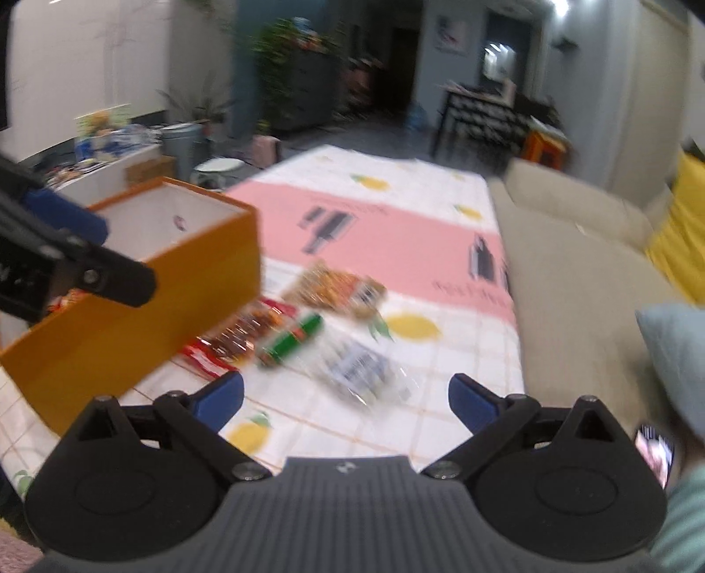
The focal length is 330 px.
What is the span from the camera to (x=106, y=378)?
22.6 cm

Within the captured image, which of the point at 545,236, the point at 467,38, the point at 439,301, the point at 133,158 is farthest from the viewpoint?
the point at 467,38

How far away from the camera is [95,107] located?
118.7cm

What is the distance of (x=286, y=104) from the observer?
2.700 metres

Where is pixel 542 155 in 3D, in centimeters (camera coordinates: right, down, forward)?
(159.5, -116.9, 216.4)

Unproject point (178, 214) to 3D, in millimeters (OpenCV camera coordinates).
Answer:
(-243, -121, 421)

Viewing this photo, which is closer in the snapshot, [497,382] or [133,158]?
[497,382]

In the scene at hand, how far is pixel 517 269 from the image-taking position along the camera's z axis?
515 mm

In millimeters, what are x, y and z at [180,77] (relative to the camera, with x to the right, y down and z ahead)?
(-1156, -1533, 1684)

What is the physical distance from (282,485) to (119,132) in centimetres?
204.8

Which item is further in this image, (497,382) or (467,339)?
(467,339)

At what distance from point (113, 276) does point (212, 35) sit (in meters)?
2.739

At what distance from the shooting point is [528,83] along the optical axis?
341.6 cm

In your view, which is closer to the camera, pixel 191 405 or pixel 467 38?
pixel 191 405

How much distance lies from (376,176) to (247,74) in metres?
2.441

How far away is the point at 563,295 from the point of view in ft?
1.523

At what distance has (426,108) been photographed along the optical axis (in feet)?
14.129

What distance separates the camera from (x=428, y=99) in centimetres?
421.4

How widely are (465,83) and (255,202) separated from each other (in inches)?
187.09

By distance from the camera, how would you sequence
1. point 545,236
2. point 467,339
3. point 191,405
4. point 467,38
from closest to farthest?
point 191,405 → point 467,339 → point 545,236 → point 467,38

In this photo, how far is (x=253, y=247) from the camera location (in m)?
0.338

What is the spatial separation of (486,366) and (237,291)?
0.923 ft

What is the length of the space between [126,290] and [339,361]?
239mm
